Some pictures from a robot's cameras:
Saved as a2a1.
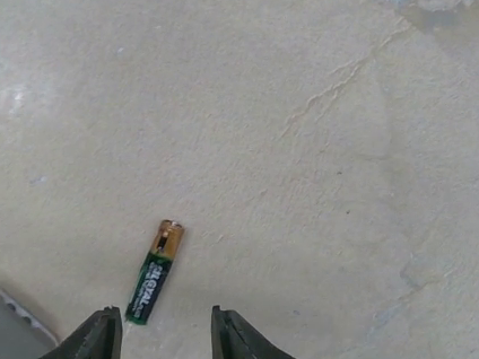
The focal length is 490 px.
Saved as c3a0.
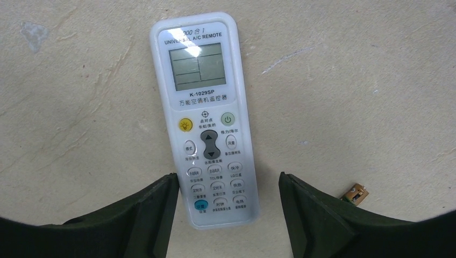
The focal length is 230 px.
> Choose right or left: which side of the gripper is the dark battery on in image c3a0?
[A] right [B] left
A
